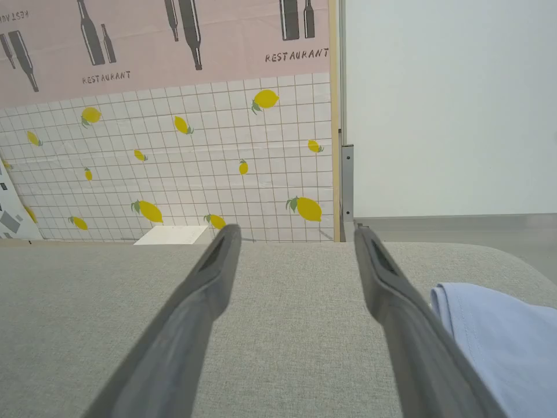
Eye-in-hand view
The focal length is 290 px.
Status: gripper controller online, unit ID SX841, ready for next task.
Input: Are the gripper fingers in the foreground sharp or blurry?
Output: The gripper fingers look a bit blurry.
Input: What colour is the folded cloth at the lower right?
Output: Pale blue or lavender
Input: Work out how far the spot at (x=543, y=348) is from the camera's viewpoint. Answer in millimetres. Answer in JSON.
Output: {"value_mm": 213}
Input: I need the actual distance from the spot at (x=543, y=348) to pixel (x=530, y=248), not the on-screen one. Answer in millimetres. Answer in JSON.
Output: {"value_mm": 1068}
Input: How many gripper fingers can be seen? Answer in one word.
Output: Two
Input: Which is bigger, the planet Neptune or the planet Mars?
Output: Neptune is bigger
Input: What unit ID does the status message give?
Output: The unit ID is SX841.
